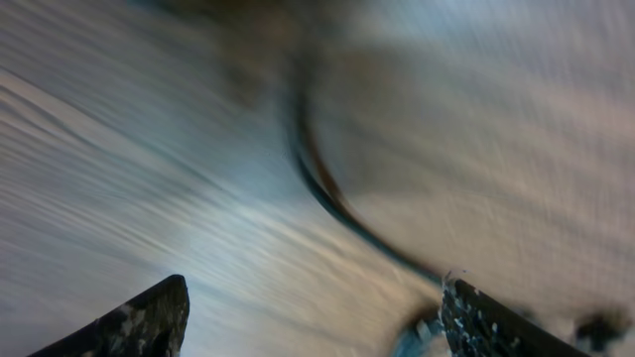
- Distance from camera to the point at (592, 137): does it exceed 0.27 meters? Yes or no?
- no
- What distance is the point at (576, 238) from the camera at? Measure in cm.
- approx. 15.4 centimeters
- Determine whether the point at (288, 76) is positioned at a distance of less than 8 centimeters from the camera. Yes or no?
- no
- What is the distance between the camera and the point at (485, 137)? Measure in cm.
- approx. 12.2 centimeters
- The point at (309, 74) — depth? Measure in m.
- approx. 0.109 meters
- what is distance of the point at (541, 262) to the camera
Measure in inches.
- approx. 6.5 inches
